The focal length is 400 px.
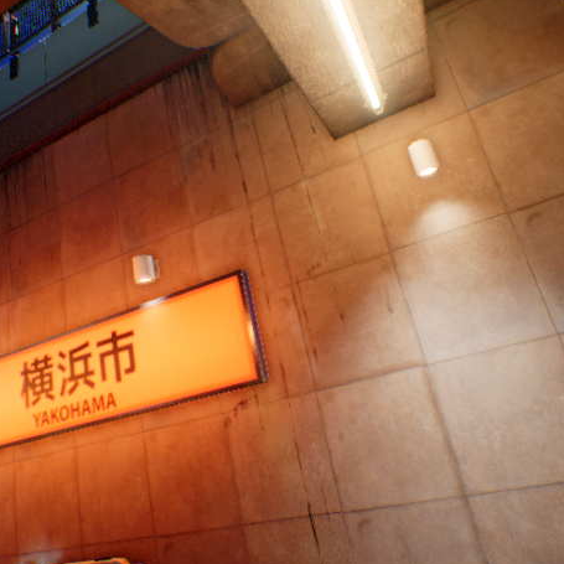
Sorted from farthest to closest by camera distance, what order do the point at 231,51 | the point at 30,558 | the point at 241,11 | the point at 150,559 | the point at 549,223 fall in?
the point at 30,558 → the point at 150,559 → the point at 231,51 → the point at 241,11 → the point at 549,223

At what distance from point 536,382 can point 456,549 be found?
2092 mm

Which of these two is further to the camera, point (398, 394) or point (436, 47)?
point (436, 47)

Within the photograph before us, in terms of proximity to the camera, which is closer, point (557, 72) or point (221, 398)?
point (557, 72)

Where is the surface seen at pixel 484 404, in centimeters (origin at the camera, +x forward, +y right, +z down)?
(454, 237, 143)

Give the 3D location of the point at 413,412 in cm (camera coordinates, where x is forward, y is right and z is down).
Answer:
(486, 163, 160)

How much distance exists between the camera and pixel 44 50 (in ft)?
30.3

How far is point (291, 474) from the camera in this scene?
544 cm

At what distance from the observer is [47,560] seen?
7.07 metres

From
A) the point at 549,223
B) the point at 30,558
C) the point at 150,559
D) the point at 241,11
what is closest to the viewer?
the point at 549,223

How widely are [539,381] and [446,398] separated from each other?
1.03m

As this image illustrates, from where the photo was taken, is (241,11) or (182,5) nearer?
(182,5)

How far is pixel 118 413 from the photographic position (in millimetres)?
6593

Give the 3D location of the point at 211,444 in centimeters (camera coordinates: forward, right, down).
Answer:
(602, -101, 237)

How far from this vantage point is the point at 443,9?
5.31 metres

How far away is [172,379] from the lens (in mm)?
6229

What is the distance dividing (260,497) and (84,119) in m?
7.98

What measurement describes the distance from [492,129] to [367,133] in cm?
165

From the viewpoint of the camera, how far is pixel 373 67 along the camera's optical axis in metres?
4.44

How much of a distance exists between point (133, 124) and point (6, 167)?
4.03m

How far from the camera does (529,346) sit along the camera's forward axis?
4400 millimetres

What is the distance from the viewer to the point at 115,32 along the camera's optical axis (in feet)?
27.1

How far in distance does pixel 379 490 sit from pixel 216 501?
2.40 metres
